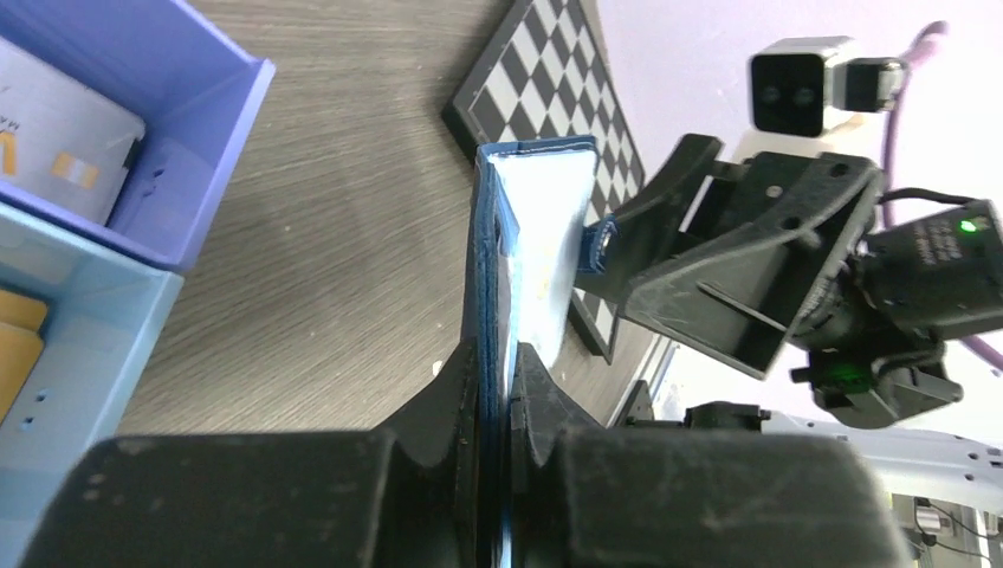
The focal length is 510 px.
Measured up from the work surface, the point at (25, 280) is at 17 millimeters.
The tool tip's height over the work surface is 133 millimeters.
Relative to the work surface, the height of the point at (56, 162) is 18 millimeters.
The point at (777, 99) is 207 millimeters above the work surface.
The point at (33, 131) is 18 millimeters above the work surface.
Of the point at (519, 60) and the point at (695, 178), the point at (695, 178) is higher.
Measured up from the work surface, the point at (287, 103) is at 0 millimeters.
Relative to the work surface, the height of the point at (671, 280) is 169 millimeters.
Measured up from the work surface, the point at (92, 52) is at 25 millimeters.
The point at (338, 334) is 0 millimeters above the work surface.
